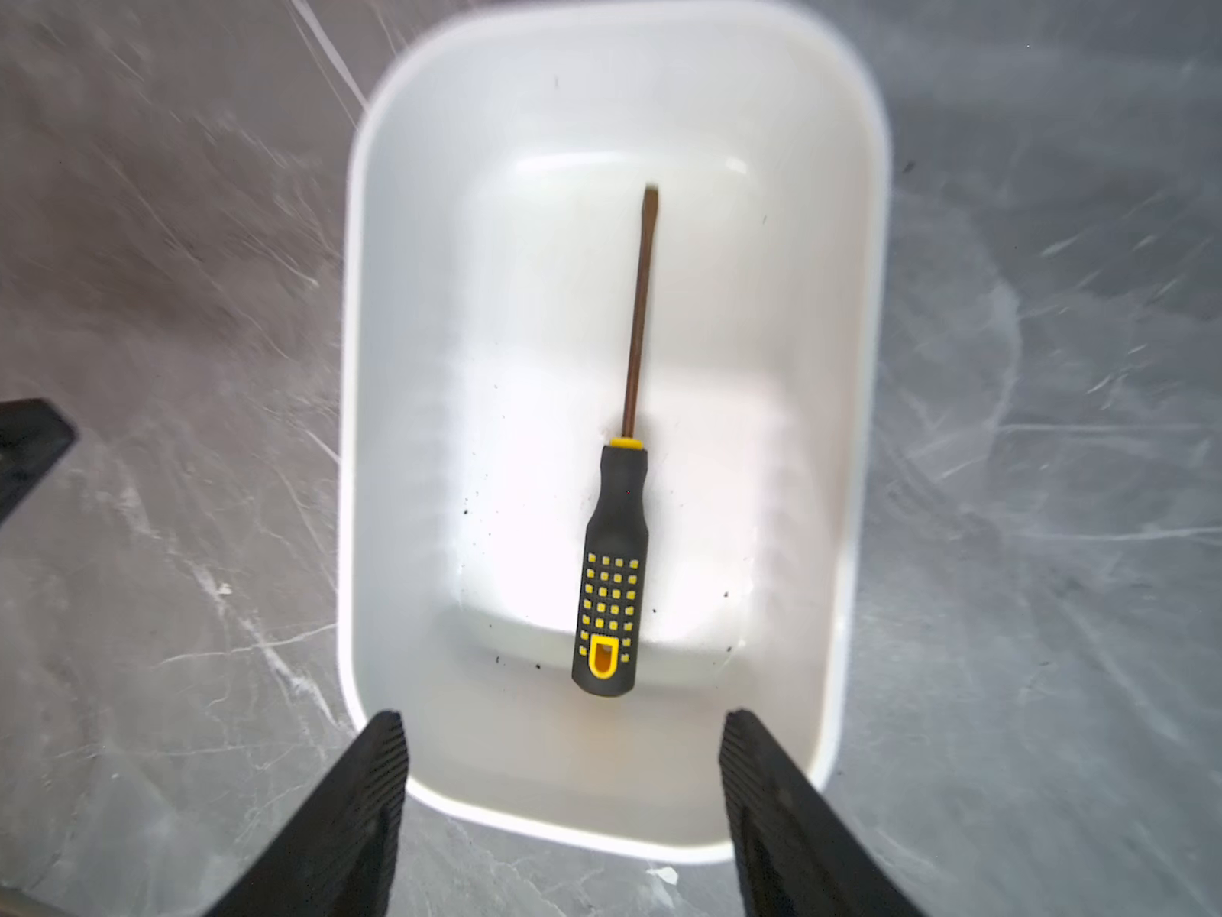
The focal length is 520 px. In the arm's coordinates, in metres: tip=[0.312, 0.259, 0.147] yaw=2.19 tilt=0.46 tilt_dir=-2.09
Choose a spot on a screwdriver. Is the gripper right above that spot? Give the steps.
Screwdriver: at (613, 558)
Where the gripper would land: (625, 573)
Offset right in the image ≈ -0.005 m
Offset up in the image ≈ 0.005 m
Image right, in the arm's axes = (cos(yaw), sin(yaw)) = (cos(2.19), sin(2.19)) = (-0.580, 0.814)
Image up, in the arm's axes = (-sin(yaw), cos(yaw)) = (-0.814, -0.580)
Move = offset right * image right + offset up * image up = -0.005 * (-0.580, 0.814) + 0.005 * (-0.814, -0.580) = (-0.001, -0.007) m
Goal = tip + move = (0.312, 0.259) + (-0.001, -0.007) = (0.311, 0.252) m
Distance to move = sqrt((-0.001)^2 + (-0.007)^2) = 0.007 m
Lined up (within 0.02 m)? 0.007 < 0.02, so yes
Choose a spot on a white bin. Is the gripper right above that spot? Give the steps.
White bin: at (537, 109)
Where the gripper would land: (625, 573)
Offset right in the image ≈ -0.034 m
Offset up in the image ≈ 0.163 m
Image right, in the arm's axes = (cos(yaw), sin(yaw)) = (cos(2.19), sin(2.19)) = (-0.580, 0.814)
Image up, in the arm's axes = (-sin(yaw), cos(yaw)) = (-0.814, -0.580)
Move = offset right * image right + offset up * image up = -0.034 * (-0.580, 0.814) + 0.163 * (-0.814, -0.580) = (-0.113, -0.122) m
Goal = tip + move = (0.312, 0.259) + (-0.113, -0.122) = (0.199, 0.137) m
Distance to move = sqrt((-0.113)^2 + (-0.122)^2) = 0.166 m
Lined up (within 0.02 m)? 0.166 >= 0.02, so no
